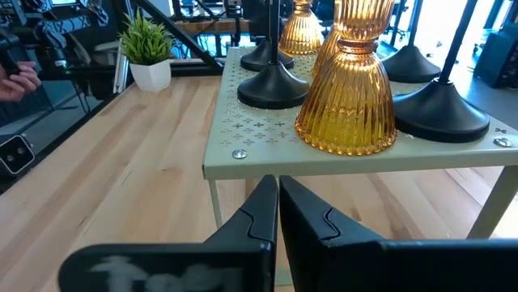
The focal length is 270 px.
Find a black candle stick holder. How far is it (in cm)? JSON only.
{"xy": [273, 90], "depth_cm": 22.4}
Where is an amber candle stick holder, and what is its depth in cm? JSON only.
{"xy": [301, 43], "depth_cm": 37.4}
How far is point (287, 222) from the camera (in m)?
0.090
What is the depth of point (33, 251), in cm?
26.7
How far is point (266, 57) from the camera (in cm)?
31.1
